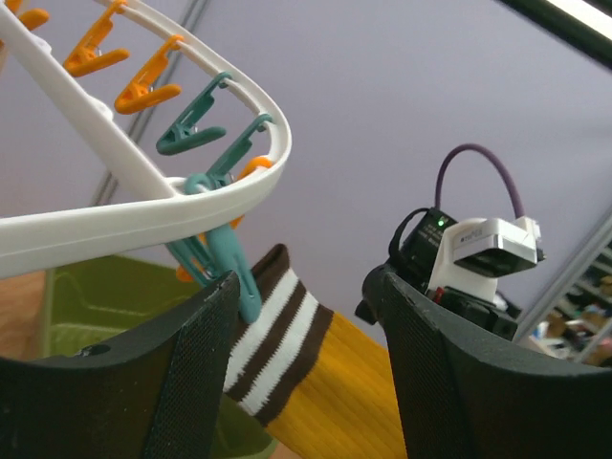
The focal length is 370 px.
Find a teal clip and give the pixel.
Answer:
[223,260]

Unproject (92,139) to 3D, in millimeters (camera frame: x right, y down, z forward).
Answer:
(-96, -40, 161)

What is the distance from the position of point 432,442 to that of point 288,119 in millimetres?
825

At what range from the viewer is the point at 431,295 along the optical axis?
0.882 ft

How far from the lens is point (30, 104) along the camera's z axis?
0.630m

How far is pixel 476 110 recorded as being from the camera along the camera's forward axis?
0.794 meters

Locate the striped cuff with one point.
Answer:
[277, 335]

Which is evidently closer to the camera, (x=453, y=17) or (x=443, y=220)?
(x=443, y=220)

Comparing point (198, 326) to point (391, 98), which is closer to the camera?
point (198, 326)

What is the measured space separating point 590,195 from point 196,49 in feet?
2.855

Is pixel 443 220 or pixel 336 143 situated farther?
pixel 336 143

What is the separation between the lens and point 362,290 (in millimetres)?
374

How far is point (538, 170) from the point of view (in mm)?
801

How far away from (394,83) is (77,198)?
2.538 ft

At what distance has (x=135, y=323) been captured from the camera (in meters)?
0.680

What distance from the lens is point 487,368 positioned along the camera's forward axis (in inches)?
2.42

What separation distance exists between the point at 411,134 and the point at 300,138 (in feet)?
0.810

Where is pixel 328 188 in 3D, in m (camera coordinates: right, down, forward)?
(0.037, -0.100, 0.861)

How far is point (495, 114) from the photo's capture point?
0.792m
